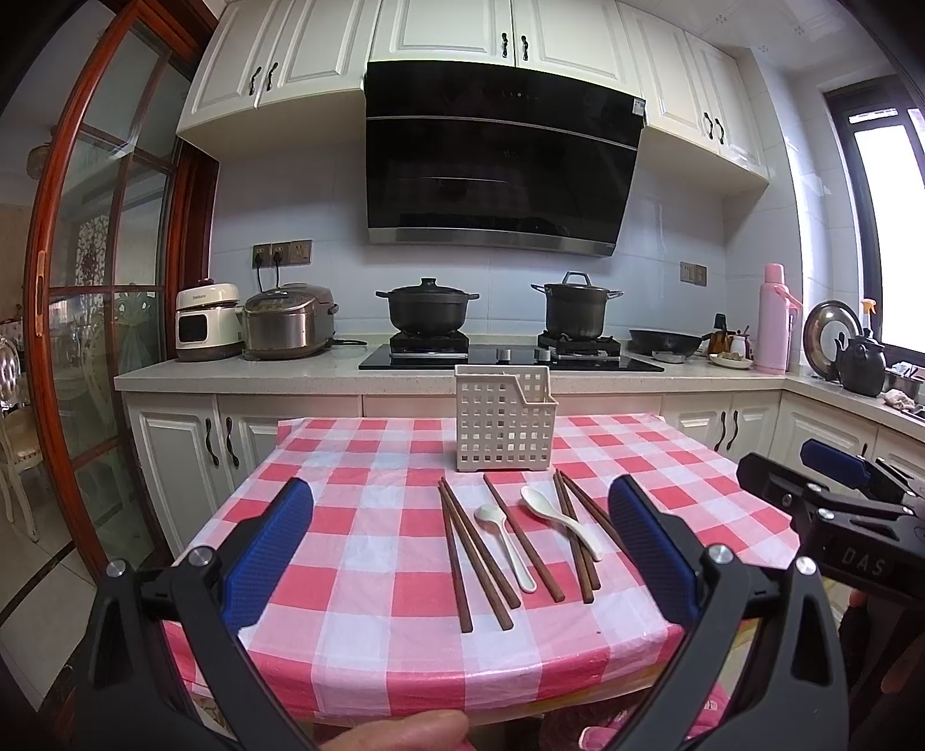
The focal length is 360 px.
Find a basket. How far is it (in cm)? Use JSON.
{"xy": [506, 408], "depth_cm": 49.5}
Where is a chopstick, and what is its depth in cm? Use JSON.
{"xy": [554, 587], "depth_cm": 27.3}
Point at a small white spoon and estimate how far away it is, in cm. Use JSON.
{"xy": [535, 499], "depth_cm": 41.1}
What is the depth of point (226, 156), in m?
1.030
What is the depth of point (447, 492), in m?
0.452
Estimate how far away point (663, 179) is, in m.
1.245
